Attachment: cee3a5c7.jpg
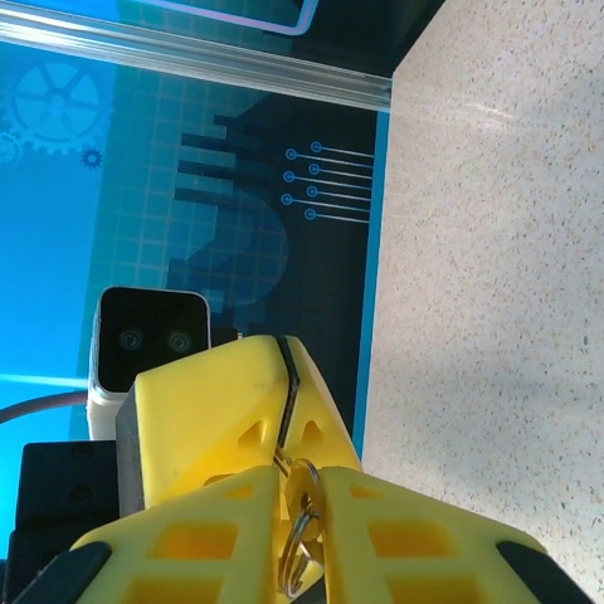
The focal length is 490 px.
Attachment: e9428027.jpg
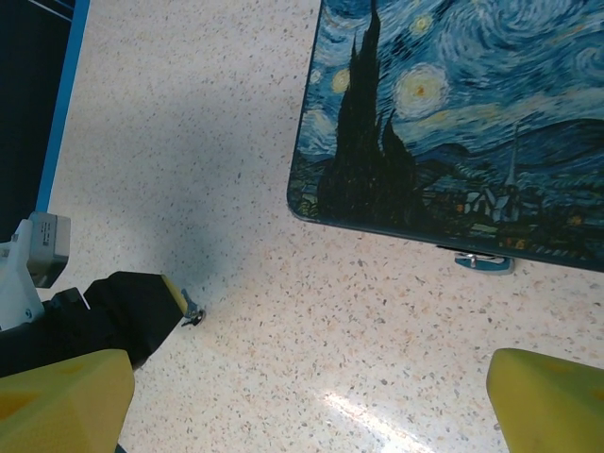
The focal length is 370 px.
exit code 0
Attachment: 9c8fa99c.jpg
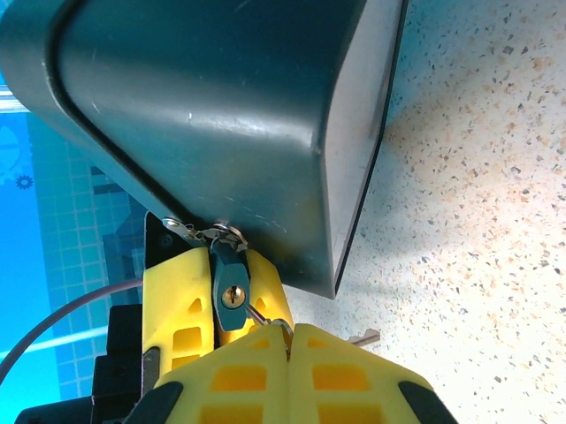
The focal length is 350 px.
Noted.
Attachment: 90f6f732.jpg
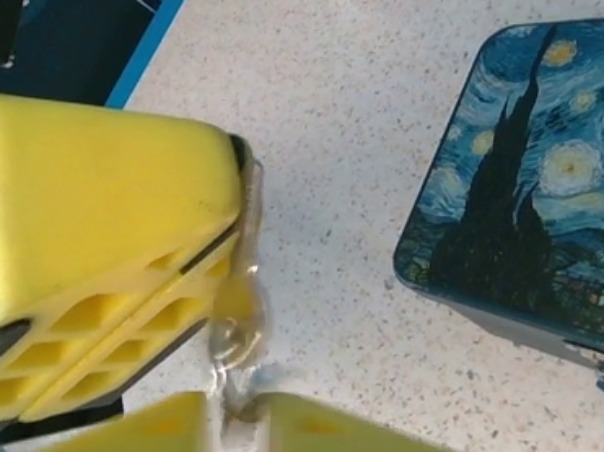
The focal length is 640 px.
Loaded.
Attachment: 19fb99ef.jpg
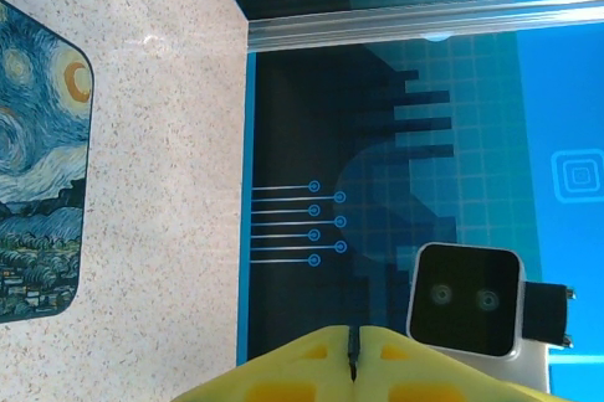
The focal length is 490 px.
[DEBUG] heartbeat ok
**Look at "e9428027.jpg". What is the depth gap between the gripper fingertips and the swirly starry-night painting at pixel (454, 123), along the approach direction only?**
about 0.078 metres

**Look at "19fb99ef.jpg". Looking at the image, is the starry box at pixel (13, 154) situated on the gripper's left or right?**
left

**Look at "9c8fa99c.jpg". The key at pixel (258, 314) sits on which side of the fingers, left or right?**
left

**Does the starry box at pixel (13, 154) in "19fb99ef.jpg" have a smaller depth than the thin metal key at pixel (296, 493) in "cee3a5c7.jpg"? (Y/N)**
N

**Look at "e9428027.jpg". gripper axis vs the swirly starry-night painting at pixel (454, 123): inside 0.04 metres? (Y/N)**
N

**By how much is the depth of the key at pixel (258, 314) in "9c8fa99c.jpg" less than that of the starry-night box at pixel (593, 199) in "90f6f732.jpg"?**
0.096 metres

